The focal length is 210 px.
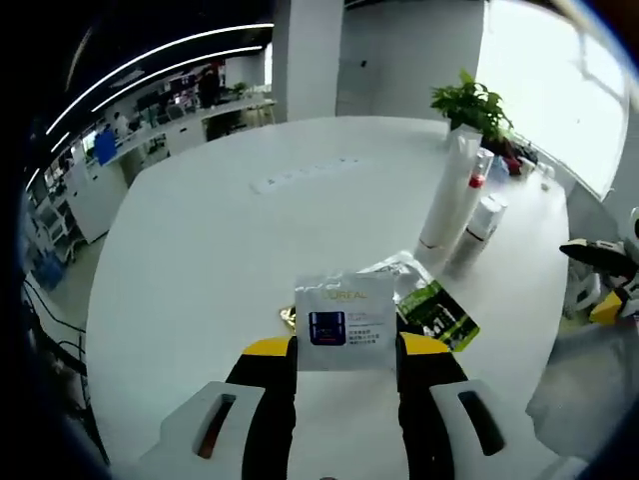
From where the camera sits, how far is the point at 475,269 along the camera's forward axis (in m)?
0.284

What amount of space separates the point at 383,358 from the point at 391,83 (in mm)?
3005

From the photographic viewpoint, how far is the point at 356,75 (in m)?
2.313

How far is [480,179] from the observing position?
0.728 ft

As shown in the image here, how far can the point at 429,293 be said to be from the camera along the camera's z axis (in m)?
0.247

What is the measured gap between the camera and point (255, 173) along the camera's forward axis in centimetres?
45.8

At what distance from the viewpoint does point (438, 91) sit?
0.686m

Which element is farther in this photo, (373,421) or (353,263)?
(353,263)

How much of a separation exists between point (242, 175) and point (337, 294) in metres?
0.451

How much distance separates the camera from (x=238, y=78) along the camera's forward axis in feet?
10.702

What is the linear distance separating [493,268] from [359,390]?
0.936 feet

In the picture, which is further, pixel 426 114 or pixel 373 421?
pixel 426 114

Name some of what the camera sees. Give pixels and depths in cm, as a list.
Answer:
- white sachet (345, 322): 12.3 cm

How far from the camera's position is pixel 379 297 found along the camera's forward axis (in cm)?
12.4

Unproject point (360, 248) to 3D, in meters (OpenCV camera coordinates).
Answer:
(0.029, 0.003, 0.303)

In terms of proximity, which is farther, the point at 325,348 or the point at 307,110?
the point at 307,110

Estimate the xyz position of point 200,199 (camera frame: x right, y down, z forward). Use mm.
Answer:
(-309, -102, 380)

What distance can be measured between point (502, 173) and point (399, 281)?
0.662 meters
